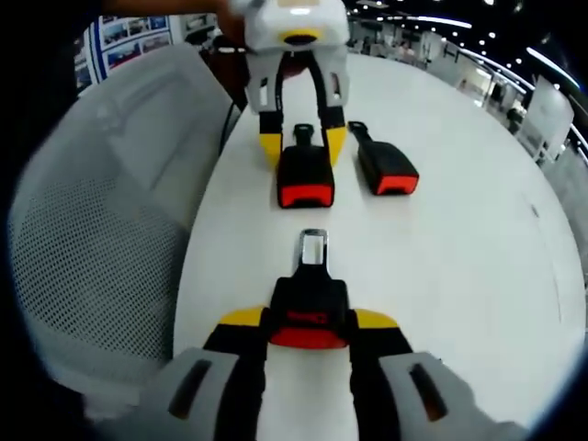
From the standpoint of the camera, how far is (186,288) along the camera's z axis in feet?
0.446

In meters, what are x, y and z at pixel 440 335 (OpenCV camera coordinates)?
(0.113, 0.090, 0.107)

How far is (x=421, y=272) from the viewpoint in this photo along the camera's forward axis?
0.455ft

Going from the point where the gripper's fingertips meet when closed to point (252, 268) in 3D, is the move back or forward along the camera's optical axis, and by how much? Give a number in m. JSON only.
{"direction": "forward", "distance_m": 0.021}

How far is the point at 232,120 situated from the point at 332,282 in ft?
1.029

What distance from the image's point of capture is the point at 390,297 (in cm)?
13.0

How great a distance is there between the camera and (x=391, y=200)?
181mm

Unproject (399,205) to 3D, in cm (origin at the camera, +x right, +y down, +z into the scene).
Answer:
(10.0, -2.0, 17.8)

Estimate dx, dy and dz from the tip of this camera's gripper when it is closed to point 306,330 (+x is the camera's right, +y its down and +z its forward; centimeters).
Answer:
(-0.1, -0.1, -2.5)

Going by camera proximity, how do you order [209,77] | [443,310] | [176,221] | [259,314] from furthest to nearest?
[209,77]
[176,221]
[443,310]
[259,314]

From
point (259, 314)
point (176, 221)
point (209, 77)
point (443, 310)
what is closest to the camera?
point (259, 314)

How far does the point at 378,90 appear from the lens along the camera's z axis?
39.6 cm

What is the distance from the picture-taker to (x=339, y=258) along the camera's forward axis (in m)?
0.150

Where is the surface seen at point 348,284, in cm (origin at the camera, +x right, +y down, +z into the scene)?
(3.6, 4.5, 13.8)

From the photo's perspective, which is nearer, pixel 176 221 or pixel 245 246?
pixel 245 246

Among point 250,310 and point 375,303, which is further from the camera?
point 375,303

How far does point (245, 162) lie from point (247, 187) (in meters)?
0.046

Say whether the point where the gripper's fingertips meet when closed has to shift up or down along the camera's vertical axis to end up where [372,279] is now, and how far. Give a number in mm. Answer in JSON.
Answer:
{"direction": "up", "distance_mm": 19}

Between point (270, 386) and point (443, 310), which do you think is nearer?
point (270, 386)

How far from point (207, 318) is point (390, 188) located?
0.649 ft

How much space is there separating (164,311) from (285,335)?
0.392 ft

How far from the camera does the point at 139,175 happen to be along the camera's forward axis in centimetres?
13.8

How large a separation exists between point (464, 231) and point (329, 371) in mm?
194

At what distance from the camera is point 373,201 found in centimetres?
18.0

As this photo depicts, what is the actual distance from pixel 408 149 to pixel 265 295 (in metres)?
0.263

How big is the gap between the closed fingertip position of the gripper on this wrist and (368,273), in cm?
5.7

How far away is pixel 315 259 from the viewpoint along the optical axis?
0.469ft
